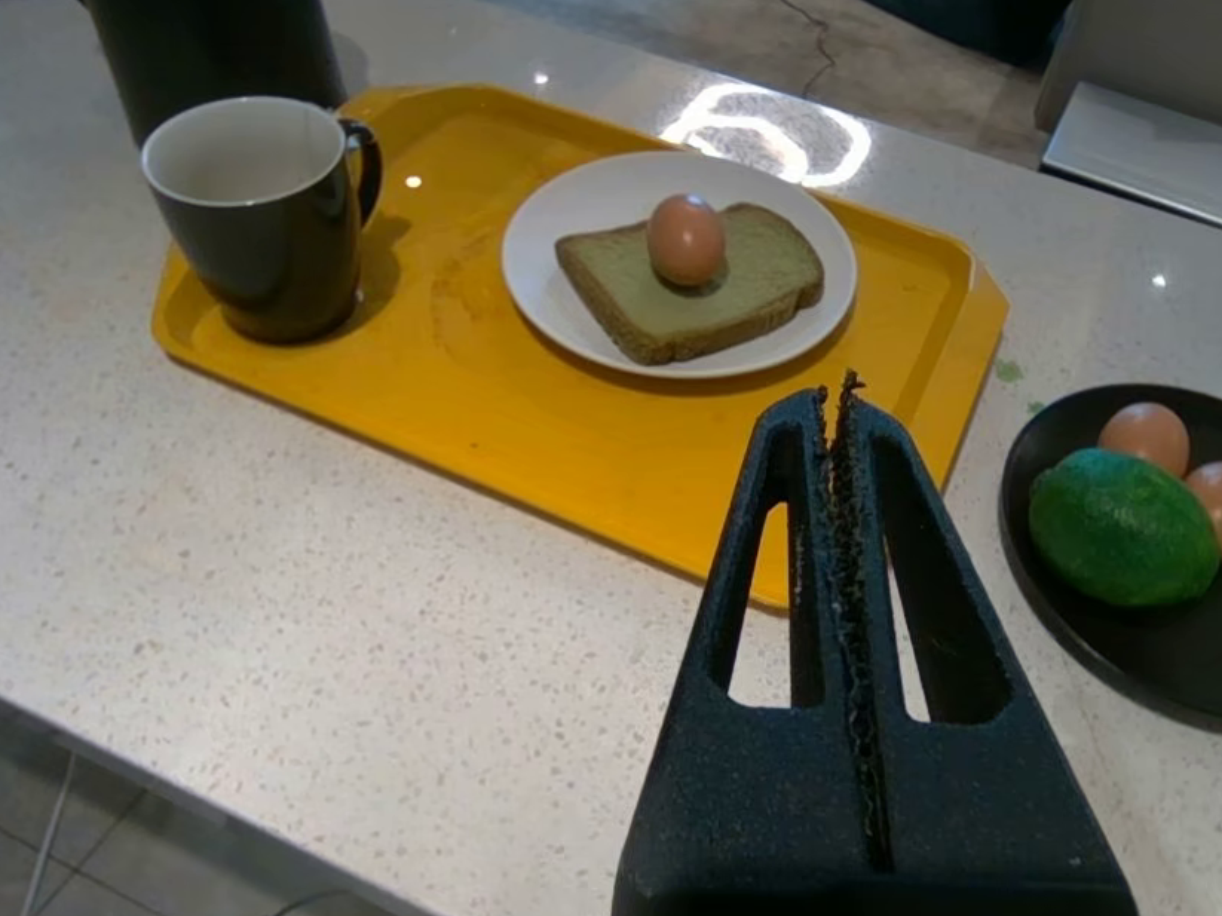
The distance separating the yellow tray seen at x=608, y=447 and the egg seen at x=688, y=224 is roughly 13.0 centimetres.
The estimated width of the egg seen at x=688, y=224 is 4.2 centimetres.
